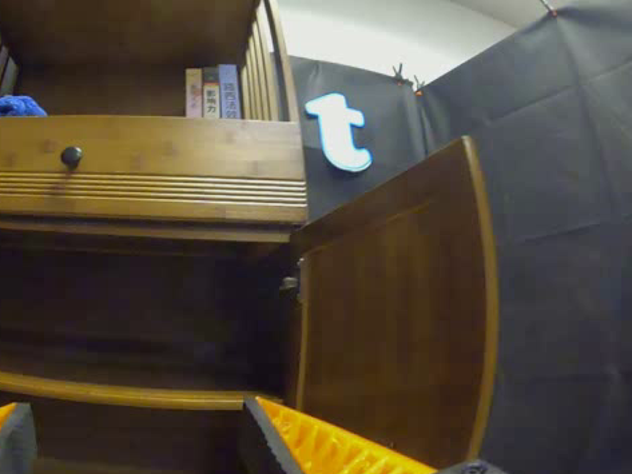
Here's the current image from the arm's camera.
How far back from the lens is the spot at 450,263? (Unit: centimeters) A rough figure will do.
approximately 27 cm

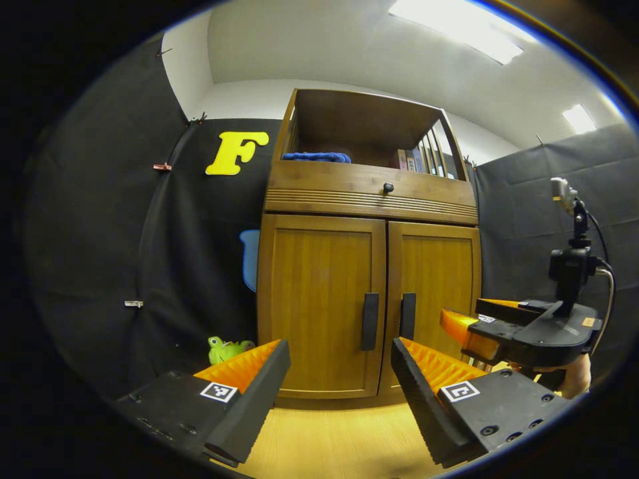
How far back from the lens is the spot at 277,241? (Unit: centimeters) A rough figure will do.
approximately 46 cm

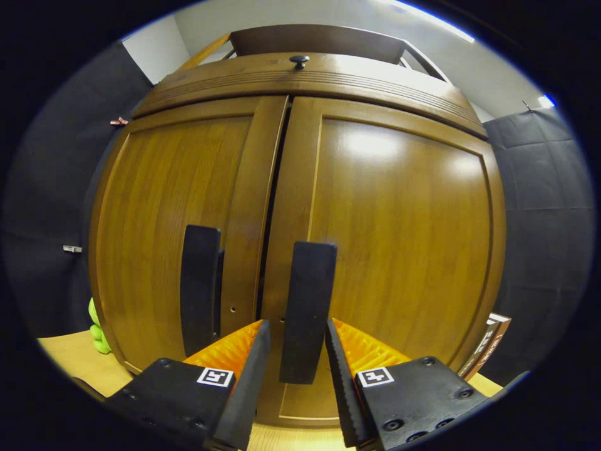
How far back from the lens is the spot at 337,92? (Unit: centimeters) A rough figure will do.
approximately 18 cm

